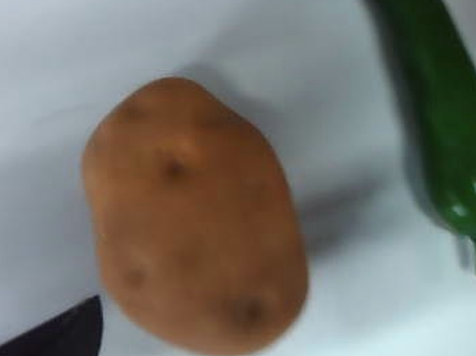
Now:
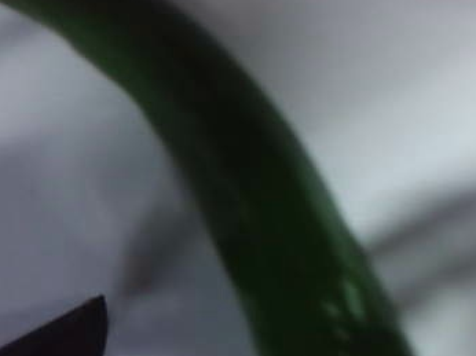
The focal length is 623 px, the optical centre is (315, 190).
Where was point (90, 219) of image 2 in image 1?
[335, 61]
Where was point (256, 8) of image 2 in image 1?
out of view
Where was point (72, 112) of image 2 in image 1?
out of view
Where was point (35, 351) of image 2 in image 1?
on the gripper
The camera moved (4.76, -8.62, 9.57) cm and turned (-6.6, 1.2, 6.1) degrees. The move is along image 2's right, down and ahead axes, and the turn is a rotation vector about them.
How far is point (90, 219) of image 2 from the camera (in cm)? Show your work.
In image 1: (335, 61)
Lens distortion: small
With the camera's turn undone = (335, 61) rotated by (6.6, -1.2, -6.1) degrees = (304, -17)
Shift in y = -17 - 219 = -236 px
Pixels from centre = -17 - 190 = -207 px
Depth = (focal length · move down - pixels from centre · move ahead) / shift = (623 · (-8.62) - (-207) · 9.57) / (-236) = (-5370.26 - (-1980.99)) / (-236) = -3389.27 / (-236) = 14.4 cm
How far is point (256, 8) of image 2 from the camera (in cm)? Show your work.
In image 1: out of view, so can't triangulate
Estimated depth ≈ 14.5 cm
